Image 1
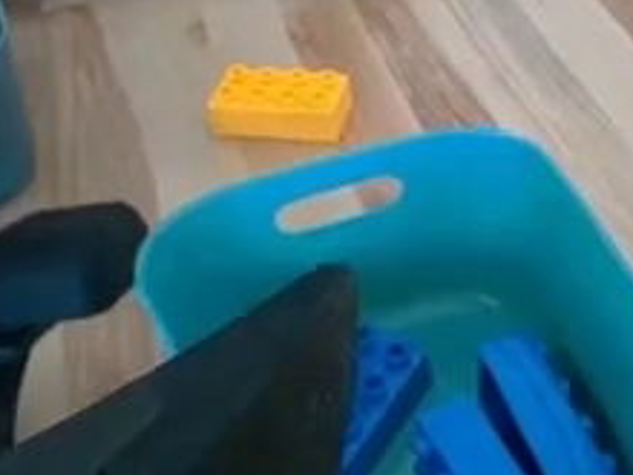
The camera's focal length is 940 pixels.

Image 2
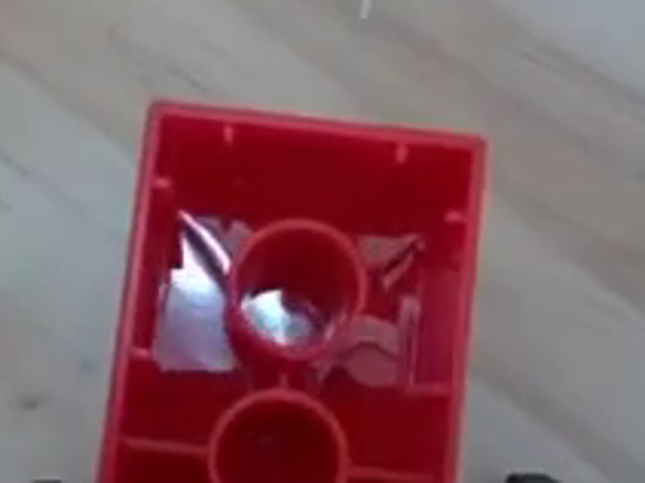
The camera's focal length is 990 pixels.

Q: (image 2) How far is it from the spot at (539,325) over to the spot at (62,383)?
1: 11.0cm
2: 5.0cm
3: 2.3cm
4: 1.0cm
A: 2
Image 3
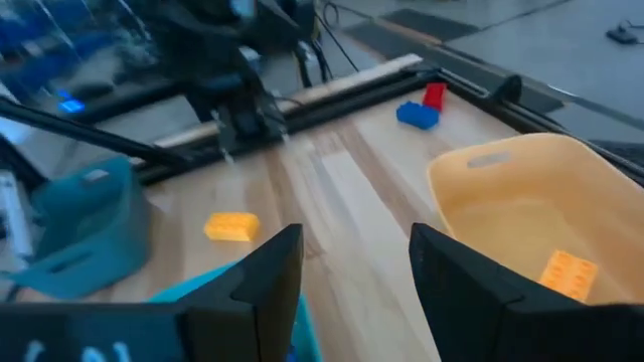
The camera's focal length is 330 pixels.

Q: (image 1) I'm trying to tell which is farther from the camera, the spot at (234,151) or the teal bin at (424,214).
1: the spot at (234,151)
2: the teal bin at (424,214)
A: 1
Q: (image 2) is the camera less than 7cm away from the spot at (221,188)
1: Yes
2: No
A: 2
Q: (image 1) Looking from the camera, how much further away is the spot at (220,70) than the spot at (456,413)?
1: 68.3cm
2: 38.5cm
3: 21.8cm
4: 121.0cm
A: 3
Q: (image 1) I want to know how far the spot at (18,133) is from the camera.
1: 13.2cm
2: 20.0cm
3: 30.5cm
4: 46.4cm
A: 4
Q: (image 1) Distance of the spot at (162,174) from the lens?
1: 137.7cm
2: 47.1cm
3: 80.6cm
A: 2
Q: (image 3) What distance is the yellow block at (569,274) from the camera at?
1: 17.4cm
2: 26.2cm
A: 2
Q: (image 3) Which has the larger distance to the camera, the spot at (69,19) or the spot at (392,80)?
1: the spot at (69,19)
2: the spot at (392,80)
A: 1
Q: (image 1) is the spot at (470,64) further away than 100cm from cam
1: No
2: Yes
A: 1
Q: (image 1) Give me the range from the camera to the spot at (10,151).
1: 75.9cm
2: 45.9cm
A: 2
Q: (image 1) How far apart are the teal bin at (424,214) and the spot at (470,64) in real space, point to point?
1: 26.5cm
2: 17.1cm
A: 2
